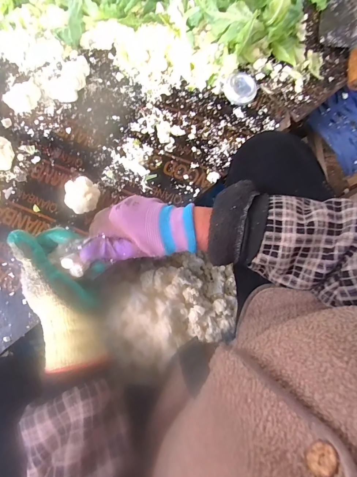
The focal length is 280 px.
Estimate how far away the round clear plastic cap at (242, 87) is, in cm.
55.0
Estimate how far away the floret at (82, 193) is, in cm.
48.5
